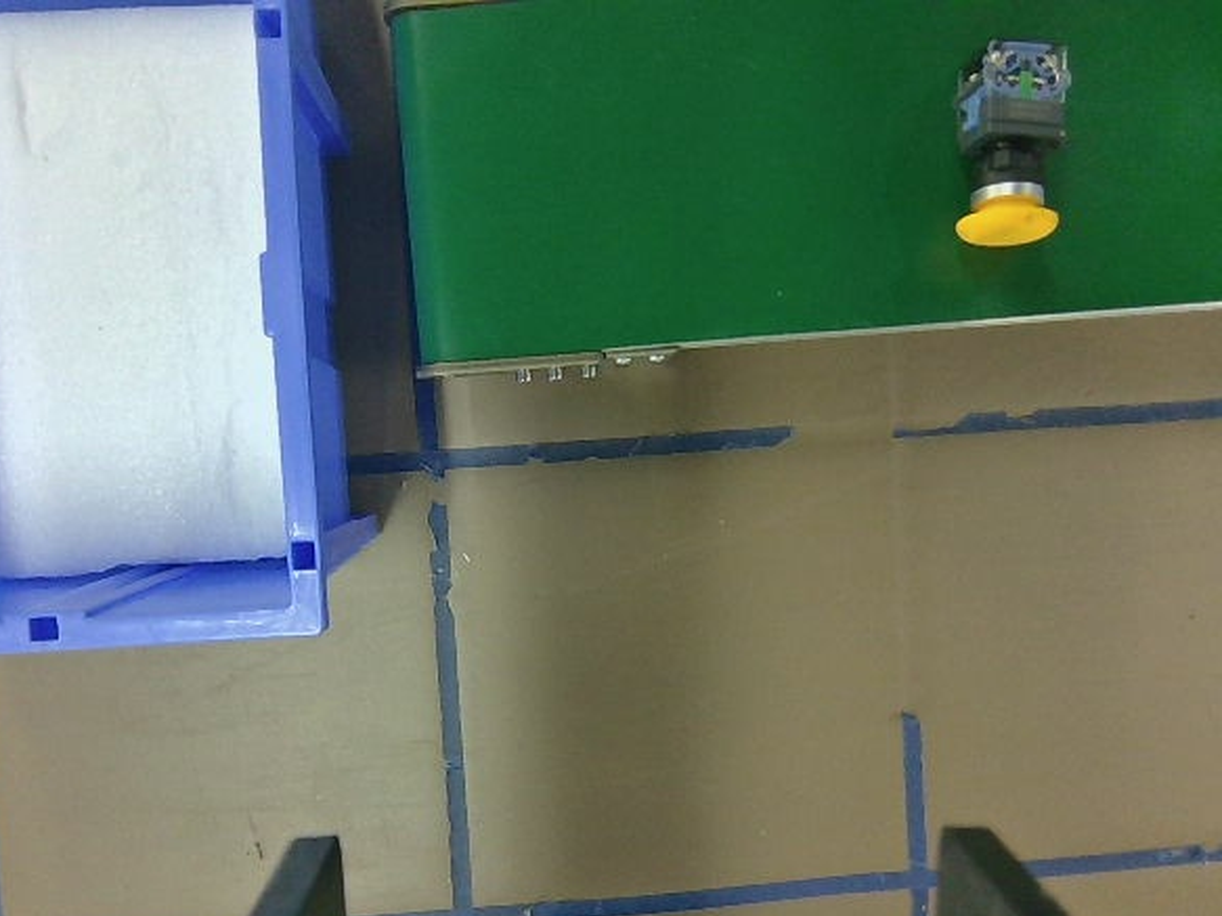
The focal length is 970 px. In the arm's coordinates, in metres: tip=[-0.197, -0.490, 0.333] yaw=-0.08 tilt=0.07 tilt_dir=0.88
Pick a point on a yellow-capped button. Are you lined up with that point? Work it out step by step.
Yellow-capped button: at (1005, 221)
Where the gripper would land: (557, 584)
Offset right in the picture ~ 0.185 m
Offset up in the picture ~ 0.160 m
Picture right, in the arm's axes = (cos(yaw), sin(yaw)) = (cos(-0.08), sin(-0.08)) = (0.997, -0.080)
Picture up, in the arm's axes = (-sin(yaw), cos(yaw)) = (0.080, 0.997)
Move = offset right * picture right + offset up * picture up = 0.185 * (0.997, -0.080) + 0.160 * (0.080, 0.997) = (0.197, 0.145) m
Target = tip + move = (-0.197, -0.490) + (0.197, 0.145) = (0.000, -0.345) m
Length of the move = sqrt(0.197**2 + 0.145**2) = 0.245 m
Lined up (within 0.02 m)? 0.245 >= 0.02, so no
